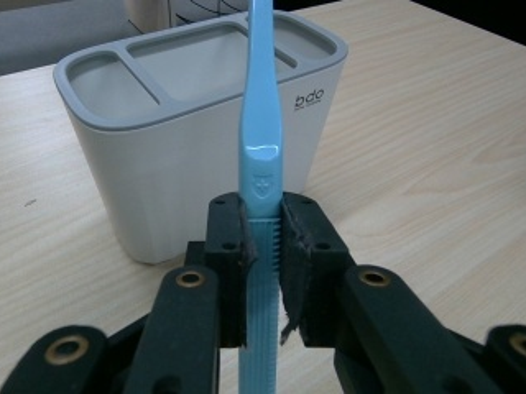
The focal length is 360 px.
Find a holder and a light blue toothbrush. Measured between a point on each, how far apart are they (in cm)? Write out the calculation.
Holder: pixel (201, 123), depth: about 15.9 cm
Light blue toothbrush: pixel (260, 123), depth: about 8.6 cm
Gap in the image plane: about 2.5 cm
Depth gap = 15.9 - 8.6 = 7.3 cm
Total distance = sqrt(gap in the image plane^2 + depth gap^2) = sqrt(2.5^2 + 7.3^2) = 7.7 cm
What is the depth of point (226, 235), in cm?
8.0
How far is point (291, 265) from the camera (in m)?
0.085
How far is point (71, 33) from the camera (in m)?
1.899
